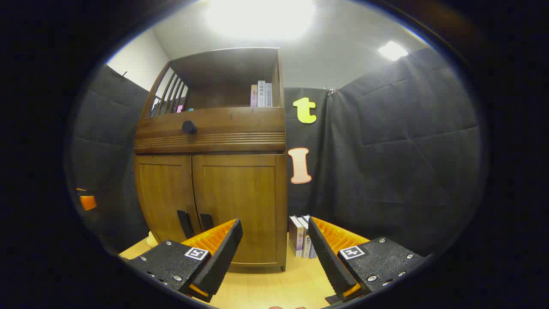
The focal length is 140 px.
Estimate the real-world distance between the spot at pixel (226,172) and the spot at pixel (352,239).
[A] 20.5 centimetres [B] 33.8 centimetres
B
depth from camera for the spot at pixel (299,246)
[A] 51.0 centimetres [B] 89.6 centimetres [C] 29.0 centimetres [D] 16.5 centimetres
A
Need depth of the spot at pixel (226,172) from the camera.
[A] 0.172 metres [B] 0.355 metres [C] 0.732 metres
B
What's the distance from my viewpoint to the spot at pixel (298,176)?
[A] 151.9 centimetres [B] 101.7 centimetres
B
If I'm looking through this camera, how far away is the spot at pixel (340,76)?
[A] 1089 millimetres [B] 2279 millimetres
A
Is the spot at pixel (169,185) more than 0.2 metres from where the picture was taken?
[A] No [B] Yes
B
